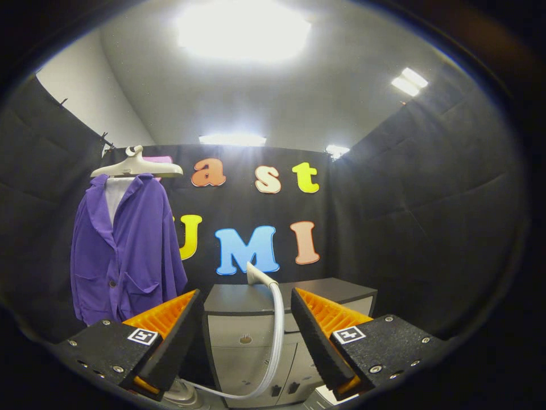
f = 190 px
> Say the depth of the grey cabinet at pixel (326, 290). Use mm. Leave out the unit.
568
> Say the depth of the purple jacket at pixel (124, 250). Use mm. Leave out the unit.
364
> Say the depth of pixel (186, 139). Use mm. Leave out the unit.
3291
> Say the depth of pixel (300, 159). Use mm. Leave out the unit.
1379
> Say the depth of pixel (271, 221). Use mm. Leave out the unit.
1117
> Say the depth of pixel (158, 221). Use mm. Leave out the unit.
448
